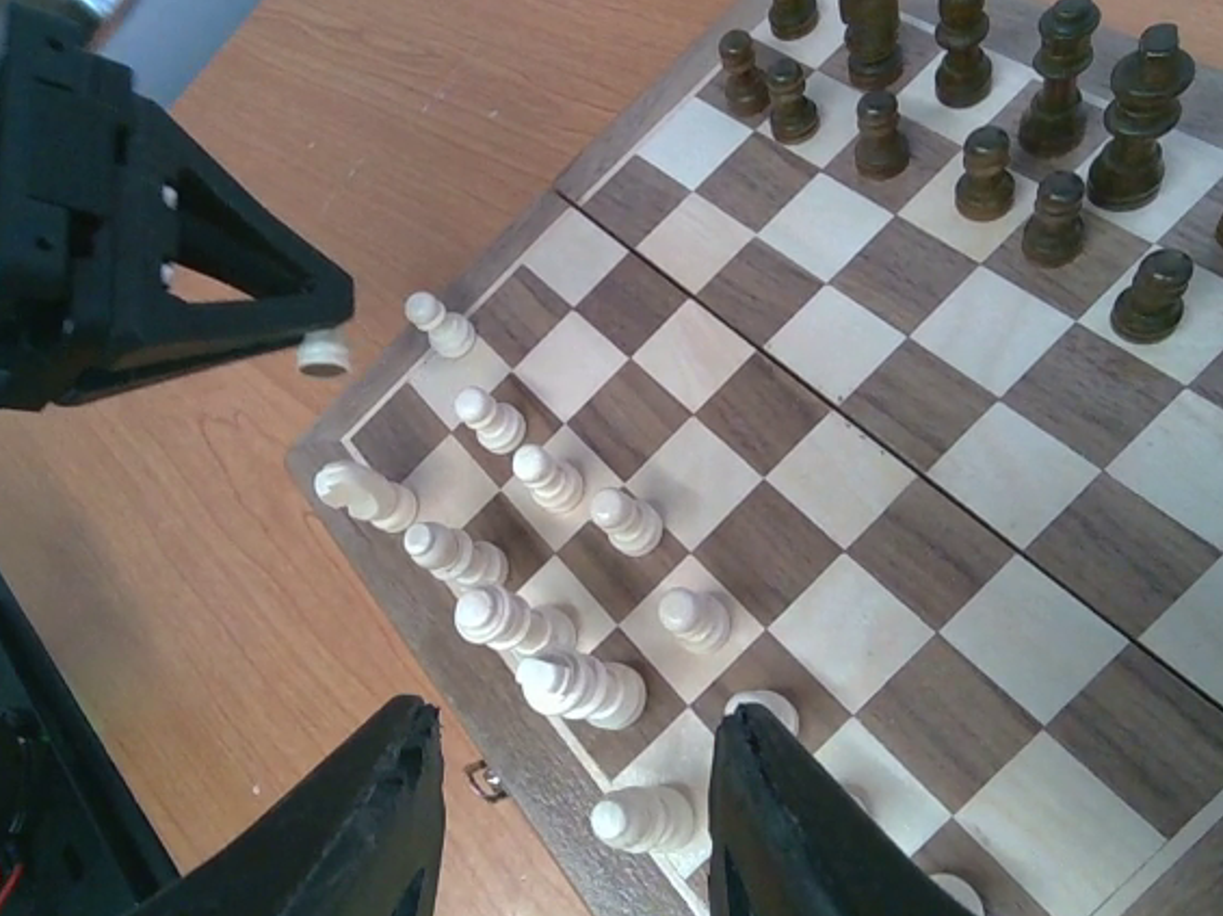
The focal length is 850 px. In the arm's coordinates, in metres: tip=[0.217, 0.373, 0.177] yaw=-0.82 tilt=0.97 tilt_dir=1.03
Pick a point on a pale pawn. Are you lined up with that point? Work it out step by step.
Pale pawn: pixel (451, 332)
Where the gripper would land, going straight down: (795, 788)
Gap right in the picture ≈ -0.099 m
Gap up in the picture ≈ 0.148 m
Picture right, in the arm's axes = (cos(yaw), sin(yaw)) = (cos(-0.82), sin(-0.82)) = (0.682, -0.731)
Picture up, in the arm's axes = (-sin(yaw), cos(yaw)) = (0.731, 0.682)
Move = gap right × picture right + gap up × picture up = -0.099 × (0.682, -0.731) + 0.148 × (0.731, 0.682) = (0.041, 0.173) m
Target = tip + move = (0.217, 0.373) + (0.041, 0.173) = (0.258, 0.546) m
Length of the move = √(0.041² + 0.173²) = 0.178 m
Lined up (within 0.02 m)? 0.178 ≥ 0.02, so no
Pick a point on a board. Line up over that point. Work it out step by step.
Board: pixel (975, 516)
Where the gripper would land, going straight down: (795, 788)
Gap right in the picture ≈ 0.053 m
Gap up in the picture ≈ 0.064 m
Picture right, in the arm's axes = (cos(yaw), sin(yaw)) = (cos(-0.82), sin(-0.82)) = (0.682, -0.731)
Picture up, in the arm's axes = (-sin(yaw), cos(yaw)) = (0.731, 0.682)
Move = gap right × picture right + gap up × picture up = 0.053 × (0.682, -0.731) + 0.064 × (0.731, 0.682) = (0.083, 0.005) m
Target = tip + move = (0.217, 0.373) + (0.083, 0.005) = (0.300, 0.378) m
Length of the move = √(0.083² + 0.005²) = 0.083 m
Lined up before moving (within 0.02 m)? 0.083 ≥ 0.02, so no
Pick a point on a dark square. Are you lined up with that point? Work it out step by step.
Dark square: pixel (769, 553)
Where the gripper would land, going straight down: (795, 788)
Gap right in the picture ≈ -0.001 m
Gap up in the picture ≈ 0.061 m
Picture right, in the arm's axes = (cos(yaw), sin(yaw)) = (cos(-0.82), sin(-0.82)) = (0.682, -0.731)
Picture up, in the arm's axes = (-sin(yaw), cos(yaw)) = (0.731, 0.682)
Move = gap right × picture right + gap up × picture up = -0.001 × (0.682, -0.731) + 0.061 × (0.731, 0.682) = (0.044, 0.042) m
Target = tip + move = (0.217, 0.373) + (0.044, 0.042) = (0.261, 0.415) m
Length of the move = √(0.044² + 0.042²) = 0.061 m
Lined up (within 0.02 m)? 0.061 ≥ 0.02, so no
